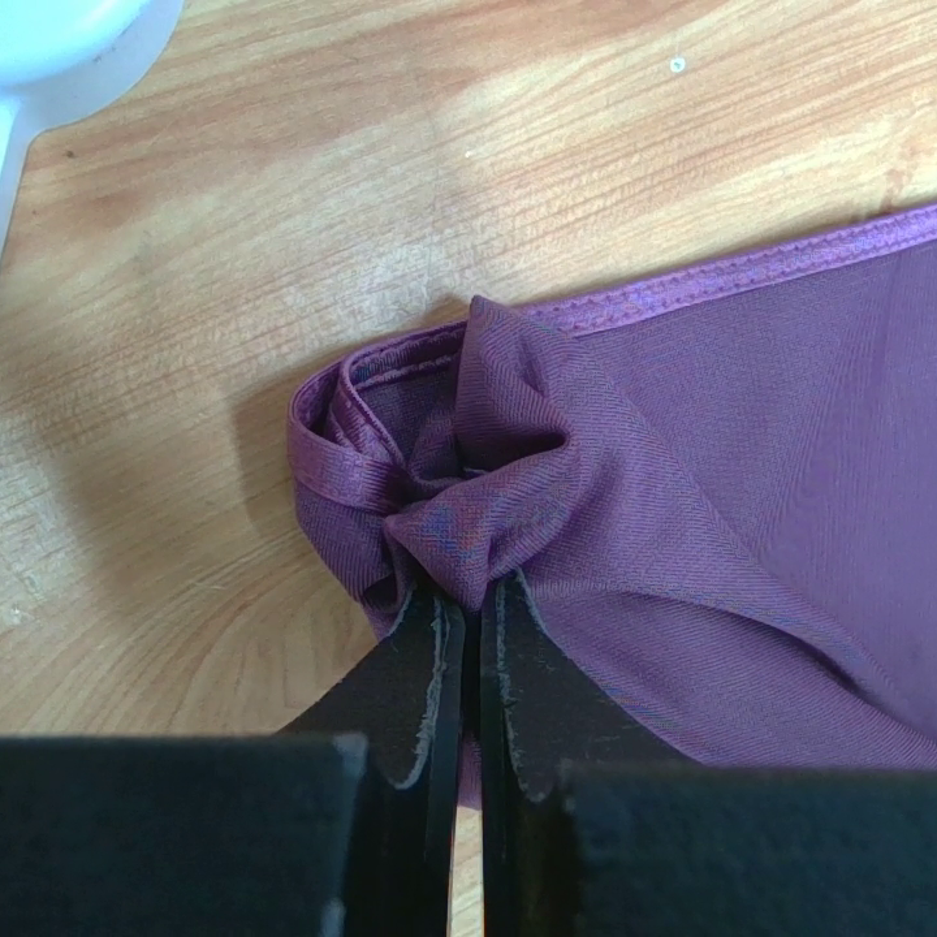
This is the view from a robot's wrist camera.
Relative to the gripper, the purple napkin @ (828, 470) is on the right.
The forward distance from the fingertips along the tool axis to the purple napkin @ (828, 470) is 4 cm.
